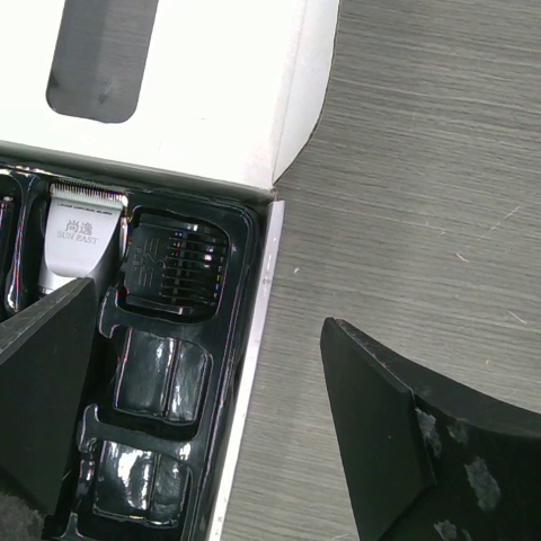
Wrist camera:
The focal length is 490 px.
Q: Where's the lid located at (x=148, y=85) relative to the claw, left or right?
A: The lid located at (x=148, y=85)? left.
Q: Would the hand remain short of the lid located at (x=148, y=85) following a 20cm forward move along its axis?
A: No
